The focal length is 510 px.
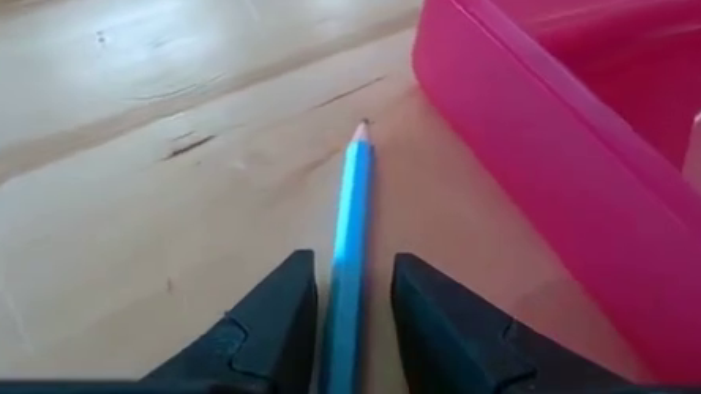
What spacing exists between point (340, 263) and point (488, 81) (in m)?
0.05

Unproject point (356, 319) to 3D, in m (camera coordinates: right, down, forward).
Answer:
(0.001, 0.024, 0.103)

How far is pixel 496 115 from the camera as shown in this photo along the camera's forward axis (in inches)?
4.71

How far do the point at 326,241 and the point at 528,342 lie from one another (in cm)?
5.6

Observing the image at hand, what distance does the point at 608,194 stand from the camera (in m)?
0.10

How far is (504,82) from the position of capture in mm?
113

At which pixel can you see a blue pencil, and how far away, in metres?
(349, 221), 0.115 metres

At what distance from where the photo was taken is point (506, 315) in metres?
0.08

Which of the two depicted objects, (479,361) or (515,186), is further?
(515,186)

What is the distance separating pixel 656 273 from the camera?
3.82 inches

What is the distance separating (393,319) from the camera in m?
0.11

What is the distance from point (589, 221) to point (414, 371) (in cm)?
4.8

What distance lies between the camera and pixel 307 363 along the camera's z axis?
0.09 meters

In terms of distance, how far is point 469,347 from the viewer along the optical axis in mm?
70

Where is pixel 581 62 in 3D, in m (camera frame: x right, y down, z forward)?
(0.070, -0.041, 0.160)

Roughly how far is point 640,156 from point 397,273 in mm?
48

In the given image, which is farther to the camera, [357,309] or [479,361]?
[357,309]

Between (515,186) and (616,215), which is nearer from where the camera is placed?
(616,215)
